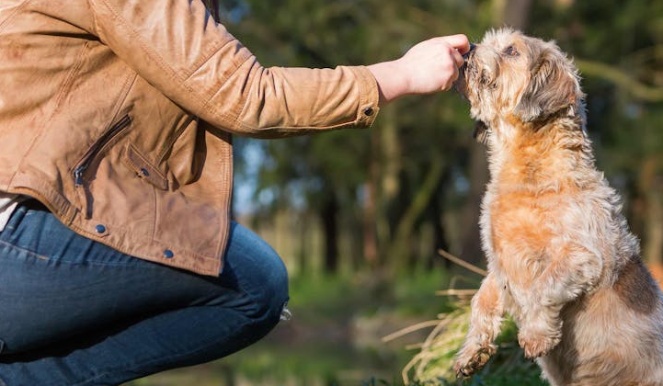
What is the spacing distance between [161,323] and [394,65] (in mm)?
1591

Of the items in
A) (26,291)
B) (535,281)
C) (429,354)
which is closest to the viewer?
(26,291)

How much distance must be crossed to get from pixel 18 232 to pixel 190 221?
67 centimetres

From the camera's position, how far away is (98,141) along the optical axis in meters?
3.21

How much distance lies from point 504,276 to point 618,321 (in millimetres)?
572

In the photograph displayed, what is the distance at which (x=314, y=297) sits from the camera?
20871mm

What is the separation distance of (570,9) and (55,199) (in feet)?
61.3

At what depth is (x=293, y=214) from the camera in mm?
30222

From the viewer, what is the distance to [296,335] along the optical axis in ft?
57.2

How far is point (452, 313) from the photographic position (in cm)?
660

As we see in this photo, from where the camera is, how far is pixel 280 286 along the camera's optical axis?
390cm

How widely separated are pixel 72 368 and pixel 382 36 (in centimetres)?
1647

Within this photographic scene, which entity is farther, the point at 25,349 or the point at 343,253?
the point at 343,253

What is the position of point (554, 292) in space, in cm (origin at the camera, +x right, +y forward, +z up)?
(101, 370, -45)

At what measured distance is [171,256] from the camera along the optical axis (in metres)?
3.29

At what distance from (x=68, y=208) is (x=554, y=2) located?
62.3 ft

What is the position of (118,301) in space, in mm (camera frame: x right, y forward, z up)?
(-889, 3404, -454)

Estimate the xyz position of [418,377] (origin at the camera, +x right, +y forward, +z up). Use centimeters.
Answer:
(67, 624, -141)

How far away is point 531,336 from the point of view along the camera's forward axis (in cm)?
377

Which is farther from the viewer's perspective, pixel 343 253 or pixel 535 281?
pixel 343 253

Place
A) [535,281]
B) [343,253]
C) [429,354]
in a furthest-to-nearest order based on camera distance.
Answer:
[343,253]
[429,354]
[535,281]

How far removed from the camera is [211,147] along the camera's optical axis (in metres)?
3.72

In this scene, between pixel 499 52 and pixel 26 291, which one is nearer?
pixel 26 291
